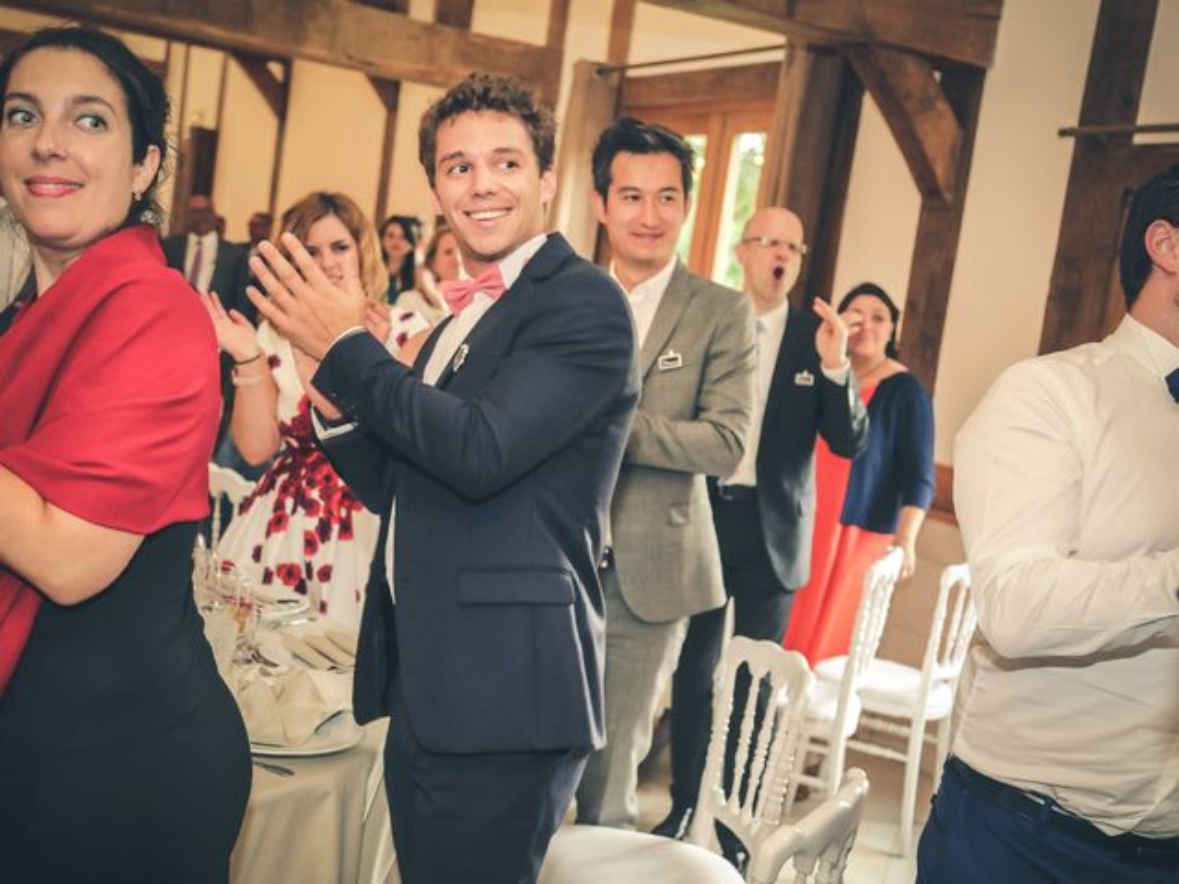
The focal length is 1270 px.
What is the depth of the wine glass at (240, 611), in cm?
208.6
